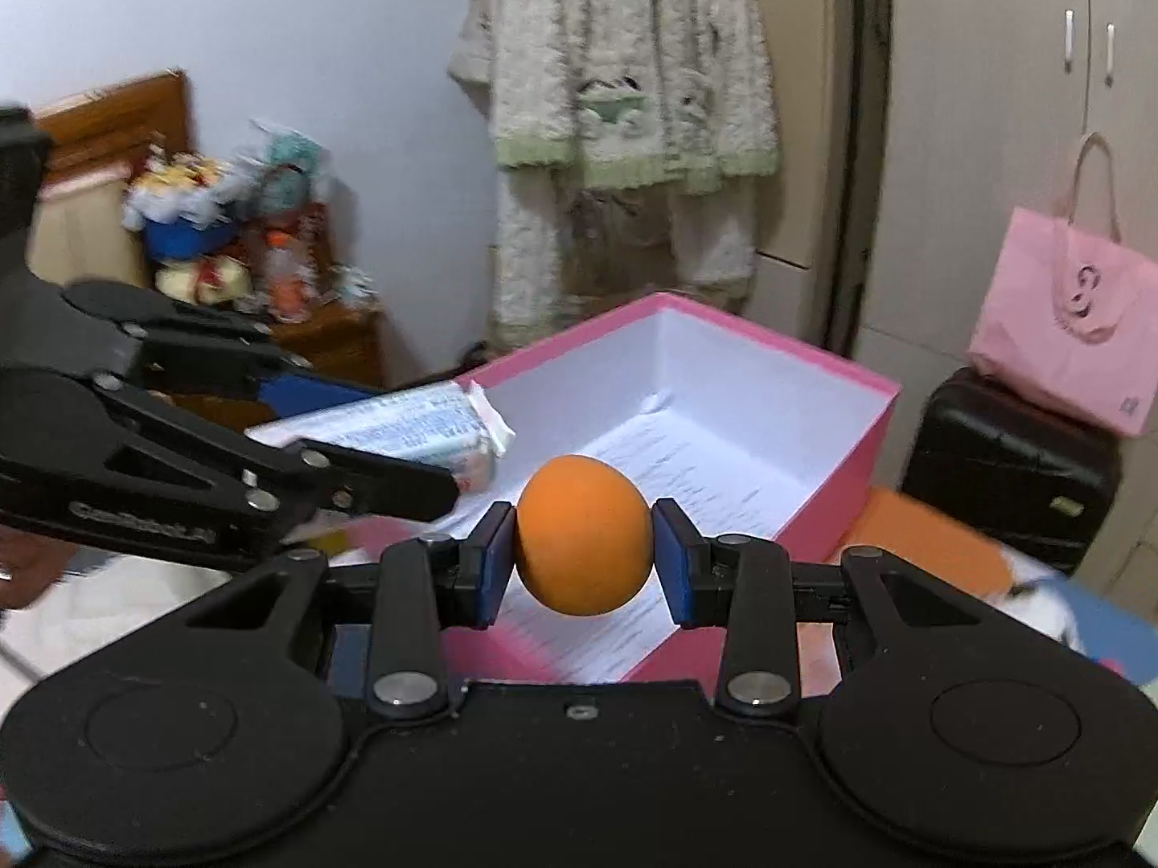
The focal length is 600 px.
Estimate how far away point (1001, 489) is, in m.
0.722
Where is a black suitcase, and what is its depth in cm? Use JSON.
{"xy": [1030, 477], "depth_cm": 68.2}
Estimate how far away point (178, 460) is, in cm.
11.6
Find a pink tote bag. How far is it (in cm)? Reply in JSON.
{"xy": [1074, 329], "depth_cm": 65.4}
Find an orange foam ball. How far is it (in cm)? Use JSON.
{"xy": [583, 535], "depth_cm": 13.1}
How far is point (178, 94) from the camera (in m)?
0.959
